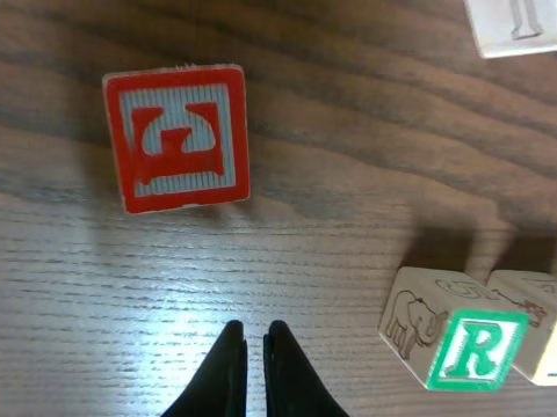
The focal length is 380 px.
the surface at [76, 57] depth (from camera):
96 millimetres.
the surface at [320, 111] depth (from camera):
118 millimetres.
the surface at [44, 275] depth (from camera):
109 millimetres.
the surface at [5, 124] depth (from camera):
95 millimetres.
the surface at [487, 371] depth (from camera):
127 millimetres.
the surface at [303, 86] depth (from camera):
114 millimetres.
